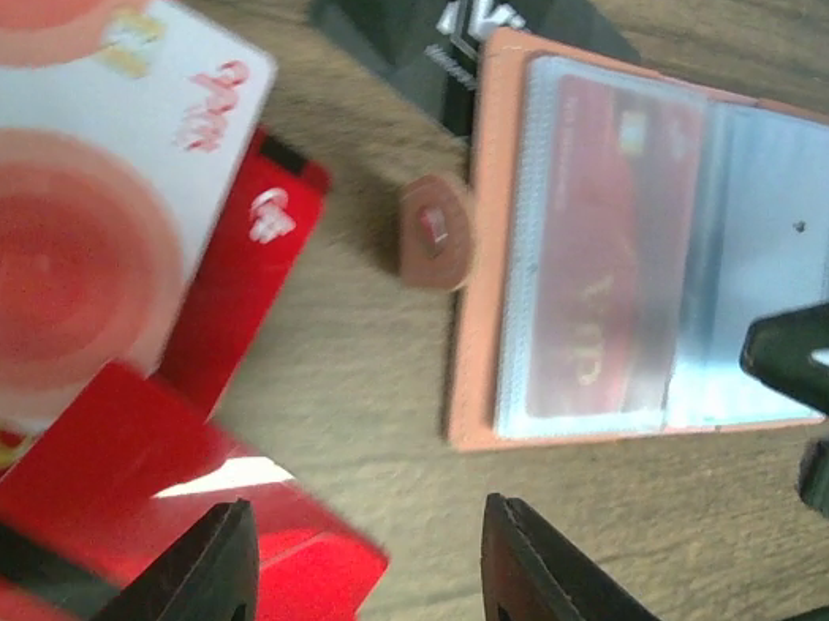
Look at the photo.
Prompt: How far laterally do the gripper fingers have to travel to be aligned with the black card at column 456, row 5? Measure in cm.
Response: 2.1 centimetres right

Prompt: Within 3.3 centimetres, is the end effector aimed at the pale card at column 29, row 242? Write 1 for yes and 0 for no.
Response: 0

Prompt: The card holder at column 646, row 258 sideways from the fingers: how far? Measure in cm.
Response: 7.5 centimetres right

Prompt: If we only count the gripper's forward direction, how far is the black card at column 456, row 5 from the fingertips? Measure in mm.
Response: 92 millimetres

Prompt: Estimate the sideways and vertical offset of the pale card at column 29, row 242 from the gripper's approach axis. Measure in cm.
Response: 6.3 centimetres left and 3.5 centimetres up

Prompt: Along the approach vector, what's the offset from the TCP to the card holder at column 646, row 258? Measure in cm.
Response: 8.7 centimetres

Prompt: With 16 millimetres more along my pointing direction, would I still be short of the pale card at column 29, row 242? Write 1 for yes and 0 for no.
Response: 1

